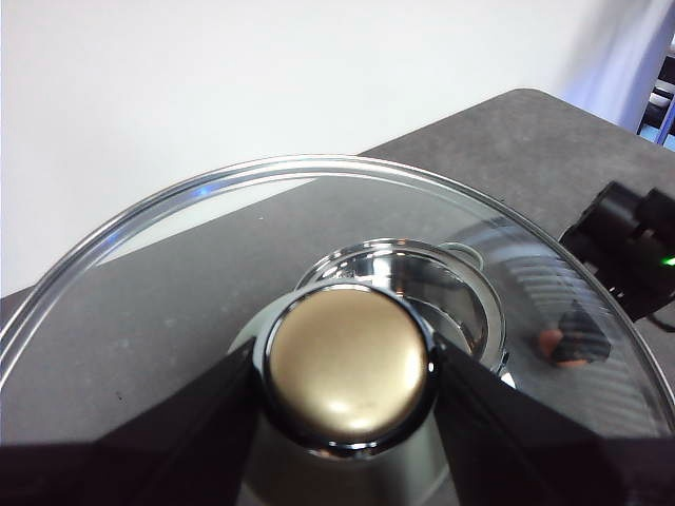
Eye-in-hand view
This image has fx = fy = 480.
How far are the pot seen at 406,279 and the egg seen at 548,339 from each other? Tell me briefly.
Roughly 19.8 centimeters in a straight line.
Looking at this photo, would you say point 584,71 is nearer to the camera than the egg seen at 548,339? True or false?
False.
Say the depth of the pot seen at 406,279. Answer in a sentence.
I'd say 55.7 centimeters.
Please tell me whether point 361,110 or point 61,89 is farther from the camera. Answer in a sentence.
Point 361,110 lies farther out.
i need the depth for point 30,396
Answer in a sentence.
That's 63.6 centimeters.
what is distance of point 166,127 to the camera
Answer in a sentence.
The depth is 74.7 centimeters.
